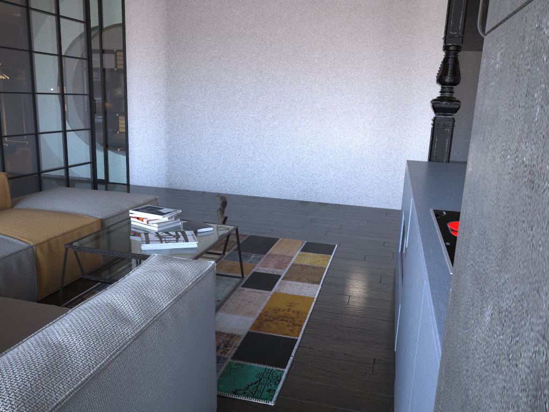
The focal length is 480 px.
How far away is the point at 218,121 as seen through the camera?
604cm

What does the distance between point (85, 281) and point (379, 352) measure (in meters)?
1.96

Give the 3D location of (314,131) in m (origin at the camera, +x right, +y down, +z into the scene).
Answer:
(0.49, -0.94, 5.78)

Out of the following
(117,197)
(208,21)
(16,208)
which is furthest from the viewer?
(208,21)

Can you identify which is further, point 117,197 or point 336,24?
point 336,24

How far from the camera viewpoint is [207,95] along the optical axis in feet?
19.7

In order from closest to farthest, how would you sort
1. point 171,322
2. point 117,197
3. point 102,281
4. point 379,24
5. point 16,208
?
point 171,322 → point 102,281 → point 16,208 → point 117,197 → point 379,24

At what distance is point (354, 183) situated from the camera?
579 centimetres

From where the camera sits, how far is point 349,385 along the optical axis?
7.05 ft

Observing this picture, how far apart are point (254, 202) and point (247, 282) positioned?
2.58 meters

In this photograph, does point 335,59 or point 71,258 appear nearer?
point 71,258

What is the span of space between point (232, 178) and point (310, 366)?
410 centimetres

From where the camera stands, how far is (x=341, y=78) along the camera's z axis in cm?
556

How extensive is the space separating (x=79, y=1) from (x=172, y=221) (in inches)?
127

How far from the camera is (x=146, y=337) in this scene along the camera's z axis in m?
1.29

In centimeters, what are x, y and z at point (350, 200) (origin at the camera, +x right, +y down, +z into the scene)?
(94, -11, 584)

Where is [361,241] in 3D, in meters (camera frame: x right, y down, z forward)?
(0.80, 0.30, 4.36)

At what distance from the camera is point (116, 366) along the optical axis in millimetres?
1147

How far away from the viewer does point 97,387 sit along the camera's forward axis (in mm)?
1070

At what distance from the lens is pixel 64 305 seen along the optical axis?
273 cm

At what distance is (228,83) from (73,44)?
181 centimetres

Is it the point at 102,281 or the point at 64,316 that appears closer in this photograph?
the point at 64,316

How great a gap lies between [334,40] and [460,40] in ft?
7.46
